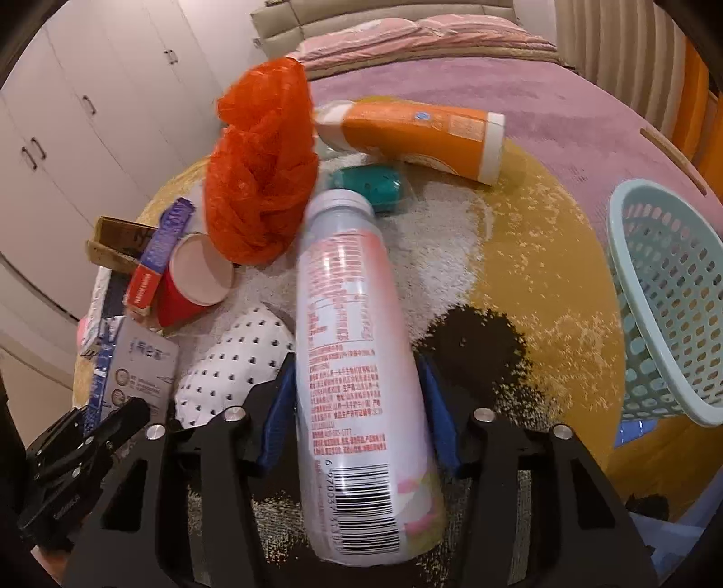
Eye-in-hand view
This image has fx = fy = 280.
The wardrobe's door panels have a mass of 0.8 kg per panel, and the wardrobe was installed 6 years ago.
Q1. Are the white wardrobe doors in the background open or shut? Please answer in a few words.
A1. They are shut.

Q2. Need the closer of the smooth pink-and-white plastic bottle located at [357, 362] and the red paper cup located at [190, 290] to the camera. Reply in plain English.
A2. Of the smooth pink-and-white plastic bottle located at [357, 362] and the red paper cup located at [190, 290], the lower depth value goes to the smooth pink-and-white plastic bottle.

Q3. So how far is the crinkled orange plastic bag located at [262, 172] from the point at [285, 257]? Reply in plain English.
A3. The real-world distance between the crinkled orange plastic bag located at [262, 172] and the point at [285, 257] is approximately 6.9 centimetres.

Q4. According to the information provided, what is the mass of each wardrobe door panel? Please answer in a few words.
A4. 0.8 kg per panel

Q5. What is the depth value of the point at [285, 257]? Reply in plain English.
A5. The depth of the point at [285, 257] is 19.2 centimetres.

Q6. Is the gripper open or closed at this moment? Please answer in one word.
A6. Open

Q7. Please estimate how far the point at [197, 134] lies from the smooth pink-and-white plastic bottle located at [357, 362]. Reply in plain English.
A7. A string stretched from the point at [197, 134] to the smooth pink-and-white plastic bottle located at [357, 362] would measure 206.2 centimetres.

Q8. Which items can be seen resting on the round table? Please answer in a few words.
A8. Bottle, plastic bag, orange tube-shaped container, cup, small boxes, spotted white item

